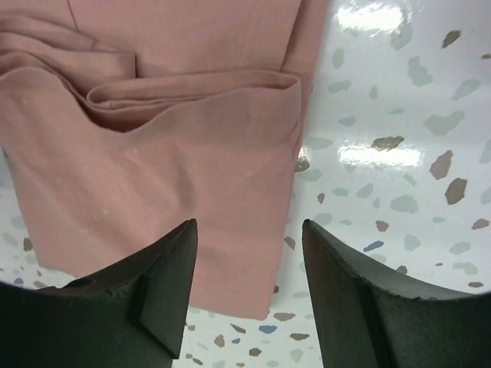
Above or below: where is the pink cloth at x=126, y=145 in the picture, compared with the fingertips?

above

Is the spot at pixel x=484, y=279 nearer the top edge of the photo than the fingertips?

no

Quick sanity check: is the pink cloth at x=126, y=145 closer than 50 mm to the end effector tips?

no

